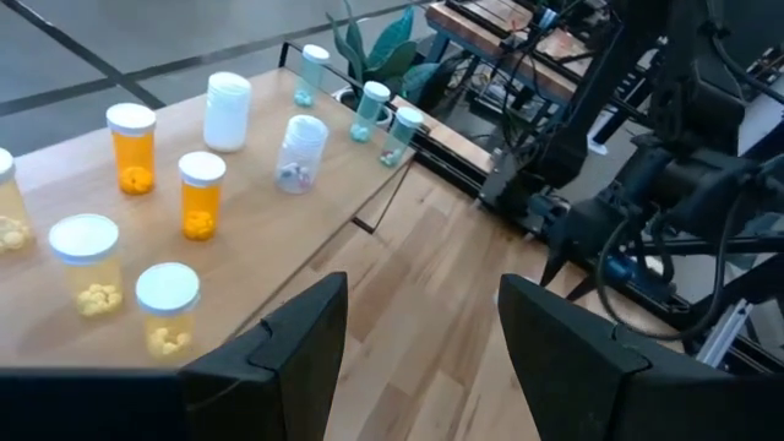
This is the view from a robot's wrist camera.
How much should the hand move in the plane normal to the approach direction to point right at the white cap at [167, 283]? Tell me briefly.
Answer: Shift 11.7 cm left and 3.4 cm down.
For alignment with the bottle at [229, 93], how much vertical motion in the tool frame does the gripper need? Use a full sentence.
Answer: The vertical component of the bottle at [229, 93]'s offset from the gripper axis, in the wrist image, is 4.5 cm up.
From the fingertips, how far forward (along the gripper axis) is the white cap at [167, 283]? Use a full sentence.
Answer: The forward distance from the fingertips along the gripper's pointing direction to the white cap at [167, 283] is 6.7 cm.
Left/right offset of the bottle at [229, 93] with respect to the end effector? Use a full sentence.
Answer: Taken left-right from the claw, the bottle at [229, 93] is located 14.4 cm left.
